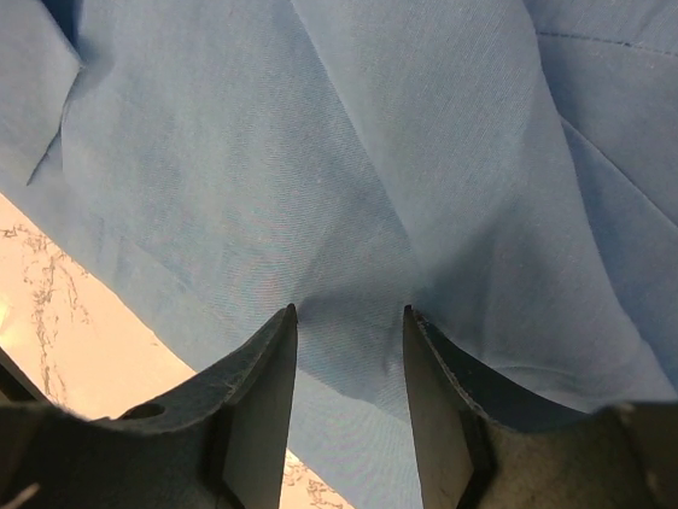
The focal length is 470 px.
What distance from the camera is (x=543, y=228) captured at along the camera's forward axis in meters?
0.119

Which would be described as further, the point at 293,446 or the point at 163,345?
the point at 163,345

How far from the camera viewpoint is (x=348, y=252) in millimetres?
148

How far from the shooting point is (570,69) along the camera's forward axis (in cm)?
11.2

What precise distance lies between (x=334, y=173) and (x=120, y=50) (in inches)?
3.75

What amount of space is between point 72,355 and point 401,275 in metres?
0.225

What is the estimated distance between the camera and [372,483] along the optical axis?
0.645ft

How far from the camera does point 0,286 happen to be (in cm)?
28.9

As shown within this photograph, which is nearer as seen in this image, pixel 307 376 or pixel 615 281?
pixel 615 281

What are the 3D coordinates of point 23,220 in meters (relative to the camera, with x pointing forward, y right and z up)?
(0.254, -0.167, 0.018)

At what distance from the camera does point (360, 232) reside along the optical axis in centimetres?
14.5

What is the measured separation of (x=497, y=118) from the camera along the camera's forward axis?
0.376 ft

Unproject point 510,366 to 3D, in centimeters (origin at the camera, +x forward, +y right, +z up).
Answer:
(13.6, 5.0, -3.3)

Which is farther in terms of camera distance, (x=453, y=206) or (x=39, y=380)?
(x=39, y=380)

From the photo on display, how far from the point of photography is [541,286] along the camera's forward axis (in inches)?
4.86

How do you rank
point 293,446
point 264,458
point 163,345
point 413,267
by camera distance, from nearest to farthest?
point 264,458, point 413,267, point 293,446, point 163,345

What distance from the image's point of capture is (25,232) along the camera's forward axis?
0.257 m

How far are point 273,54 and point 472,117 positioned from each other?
6.3 centimetres

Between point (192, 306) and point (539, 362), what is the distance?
140 millimetres

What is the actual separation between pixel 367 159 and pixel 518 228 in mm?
47

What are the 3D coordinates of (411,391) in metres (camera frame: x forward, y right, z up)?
(0.125, 0.019, -0.036)

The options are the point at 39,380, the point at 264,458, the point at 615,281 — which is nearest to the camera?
the point at 264,458

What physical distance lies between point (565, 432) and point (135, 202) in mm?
181
